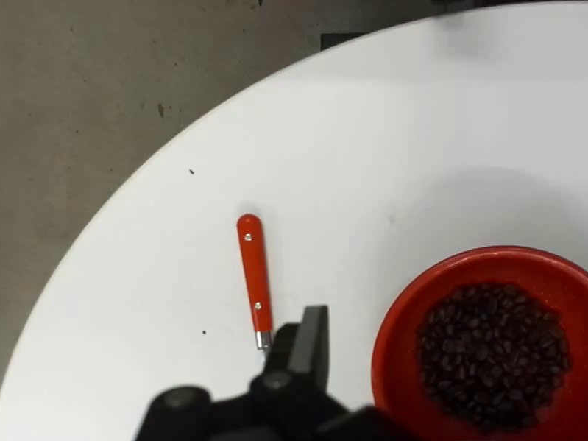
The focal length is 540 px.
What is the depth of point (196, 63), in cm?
110.7
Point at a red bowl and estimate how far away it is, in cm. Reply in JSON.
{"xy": [586, 418], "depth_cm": 35.5}
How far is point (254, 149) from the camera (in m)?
0.389
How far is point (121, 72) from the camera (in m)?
1.130
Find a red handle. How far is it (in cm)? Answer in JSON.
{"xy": [249, 223], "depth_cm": 38.3}
